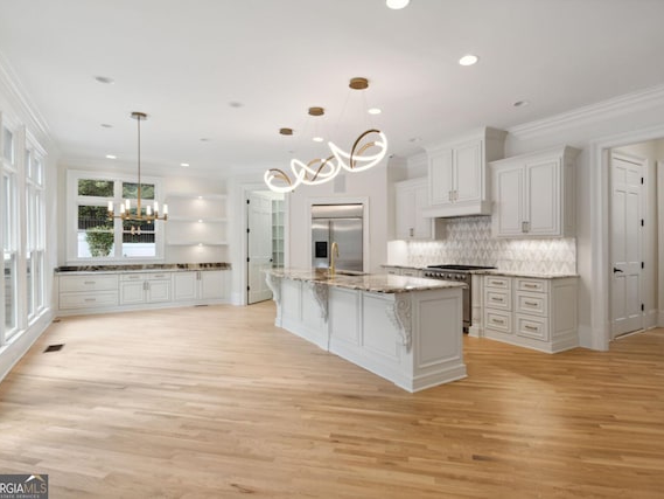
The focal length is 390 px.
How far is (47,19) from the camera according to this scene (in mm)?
2796

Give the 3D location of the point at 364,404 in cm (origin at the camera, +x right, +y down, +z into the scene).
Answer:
(26, 120, 303)

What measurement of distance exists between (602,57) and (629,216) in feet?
9.19

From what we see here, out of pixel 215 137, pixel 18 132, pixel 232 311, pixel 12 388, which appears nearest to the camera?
pixel 12 388

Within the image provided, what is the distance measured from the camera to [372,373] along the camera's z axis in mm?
3729

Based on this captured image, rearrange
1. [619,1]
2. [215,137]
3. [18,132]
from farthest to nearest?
1. [215,137]
2. [18,132]
3. [619,1]

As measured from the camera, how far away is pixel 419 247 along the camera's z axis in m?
7.00

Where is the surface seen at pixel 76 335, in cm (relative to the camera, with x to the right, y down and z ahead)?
(-347, 118, 549)

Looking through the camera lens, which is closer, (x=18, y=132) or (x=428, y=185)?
(x=18, y=132)

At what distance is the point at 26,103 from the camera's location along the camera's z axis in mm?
4353

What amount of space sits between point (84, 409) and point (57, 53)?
9.28 feet

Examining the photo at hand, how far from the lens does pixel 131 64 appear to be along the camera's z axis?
3475 mm

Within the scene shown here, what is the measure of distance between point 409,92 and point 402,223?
325 cm

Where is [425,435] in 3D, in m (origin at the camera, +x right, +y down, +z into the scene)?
(0.61, 1.20, 2.51)

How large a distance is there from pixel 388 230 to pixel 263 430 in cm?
499

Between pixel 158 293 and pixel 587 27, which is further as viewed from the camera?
pixel 158 293

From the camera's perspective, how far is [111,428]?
2.71m

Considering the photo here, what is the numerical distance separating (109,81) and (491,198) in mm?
4616

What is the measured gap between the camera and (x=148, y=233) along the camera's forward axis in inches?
309

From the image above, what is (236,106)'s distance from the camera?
4529mm

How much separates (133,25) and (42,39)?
0.82 metres

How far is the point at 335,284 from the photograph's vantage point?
3652mm

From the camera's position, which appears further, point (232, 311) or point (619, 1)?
point (232, 311)
